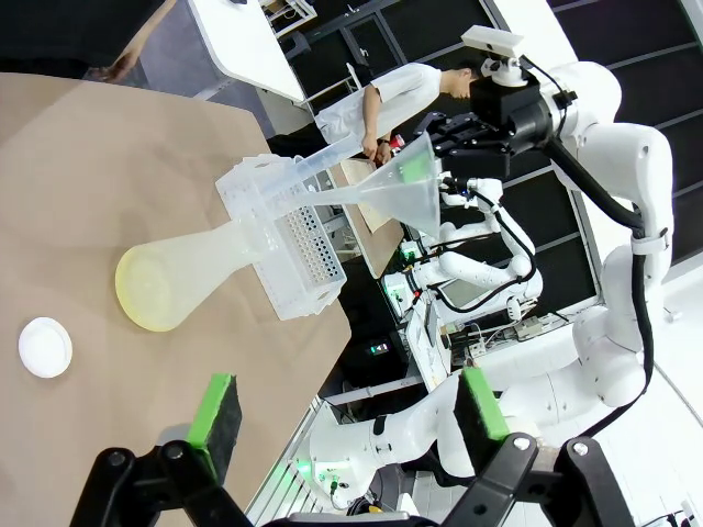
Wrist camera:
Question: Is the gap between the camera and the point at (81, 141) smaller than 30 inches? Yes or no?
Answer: Yes

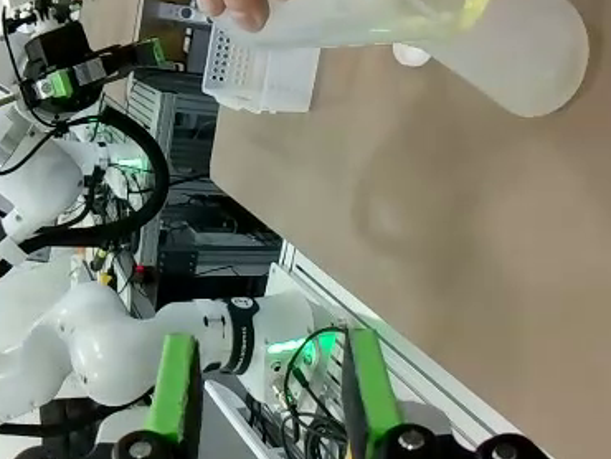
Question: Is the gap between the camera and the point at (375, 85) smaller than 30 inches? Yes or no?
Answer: Yes

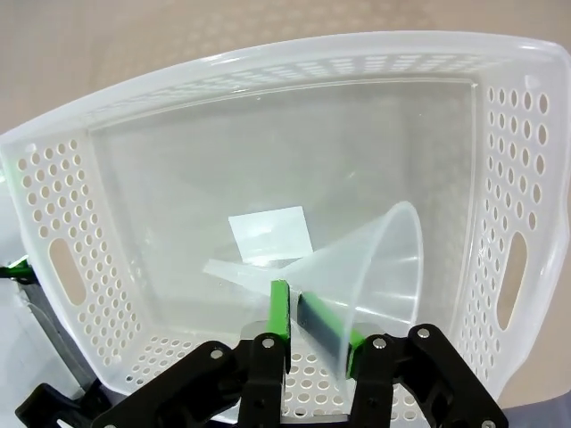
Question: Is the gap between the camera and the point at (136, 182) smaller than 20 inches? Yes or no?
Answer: Yes

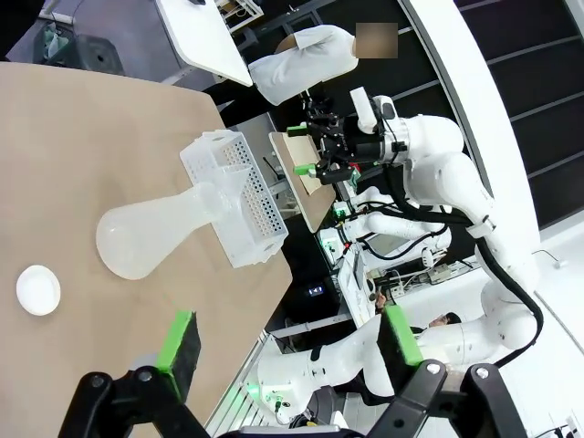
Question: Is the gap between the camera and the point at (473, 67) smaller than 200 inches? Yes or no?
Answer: Yes

